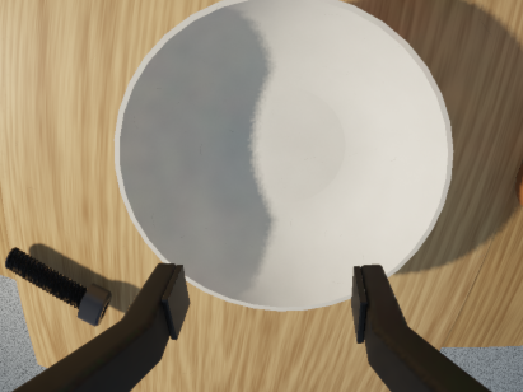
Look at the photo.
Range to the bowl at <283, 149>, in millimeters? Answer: 245 millimeters.
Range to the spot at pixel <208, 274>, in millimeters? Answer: 247 millimeters.
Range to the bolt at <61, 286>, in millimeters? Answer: 288 millimeters.
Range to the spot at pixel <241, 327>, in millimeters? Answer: 313 millimeters.
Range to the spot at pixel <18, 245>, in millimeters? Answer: 302 millimeters.
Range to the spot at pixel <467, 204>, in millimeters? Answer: 255 millimeters.
